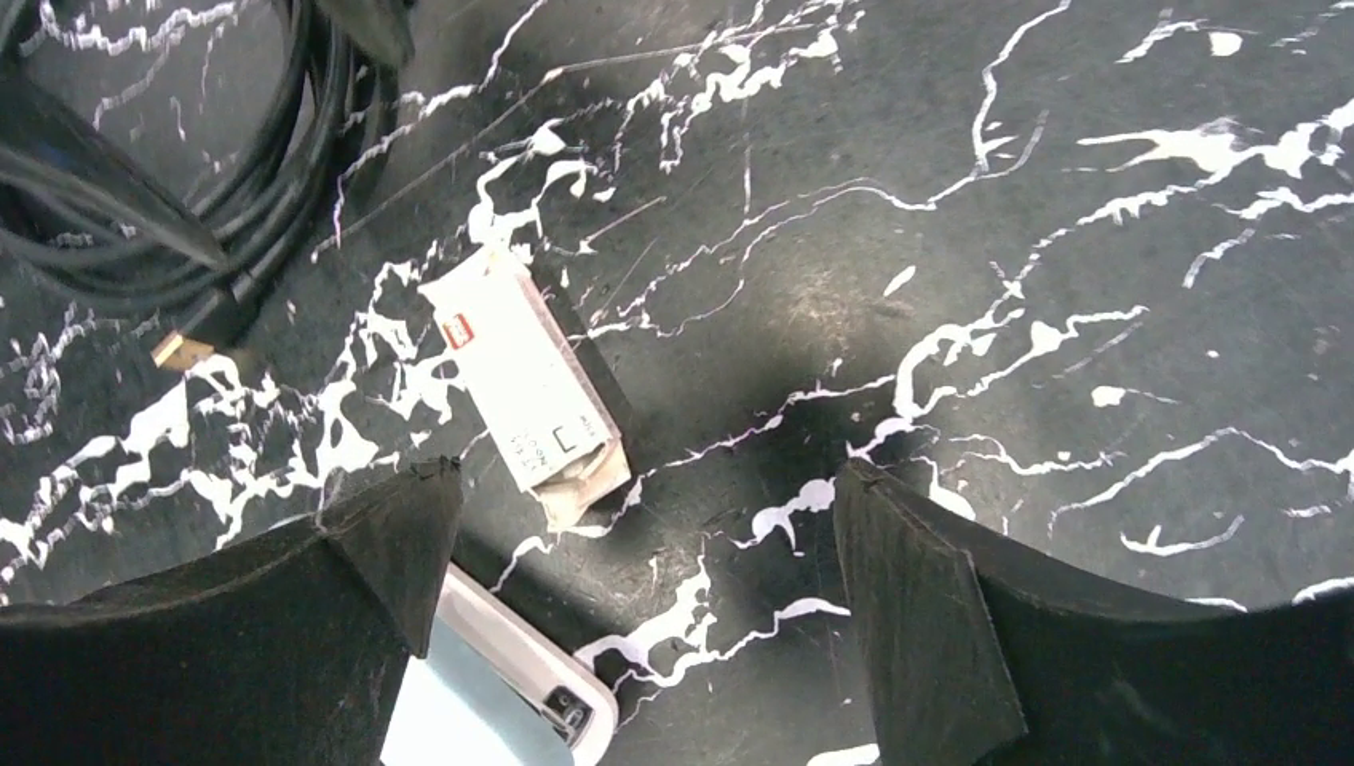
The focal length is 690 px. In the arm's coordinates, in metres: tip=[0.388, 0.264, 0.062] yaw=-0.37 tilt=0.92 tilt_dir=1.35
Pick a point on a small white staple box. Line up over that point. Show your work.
Small white staple box: pixel (543, 410)
Where the gripper would land: (681, 457)
Offset right in the image ≈ -0.034 m
Offset up in the image ≈ 0.014 m
Image right, in the arm's axes = (cos(yaw), sin(yaw)) = (cos(-0.37), sin(-0.37)) = (0.932, -0.362)
Image up, in the arm's axes = (-sin(yaw), cos(yaw)) = (0.362, 0.932)
Move = offset right * image right + offset up * image up = -0.034 * (0.932, -0.362) + 0.014 * (0.362, 0.932) = (-0.027, 0.025) m
Target = tip + move = (0.388, 0.264) + (-0.027, 0.025) = (0.361, 0.289) m
Distance to move = sqrt((-0.027)^2 + 0.025^2) = 0.037 m
Lined up before moving (within 0.02 m)? 0.037 >= 0.02, so no
